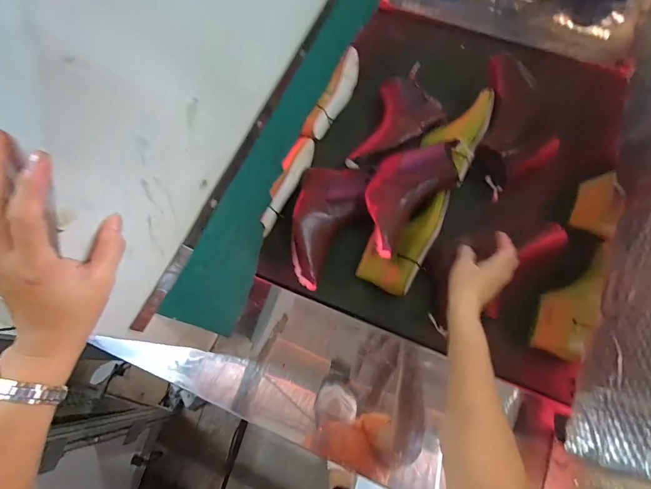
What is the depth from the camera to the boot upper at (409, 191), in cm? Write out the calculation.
Opposite edges: (457, 142), (373, 237)
True size across the view ~ 24.4 cm
Size in pixels = sqrt((457 - 373)**2 + (237 - 142)**2) = 127 px
Focal length ~ 360 px
Distance from the camera = focal length * true size / size in pixels = 360 * 24.4 / 127 = 69.2 cm
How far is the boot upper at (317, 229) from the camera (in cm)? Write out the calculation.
Opposite edges: (343, 168), (310, 290)
True size across the view ~ 25.4 cm
Size in pixels = sqrt((343 - 310)**2 + (290 - 168)**2) = 126 px
Distance from the camera = focal length * true size / size in pixels = 360 * 25.4 / 126 = 72.6 cm
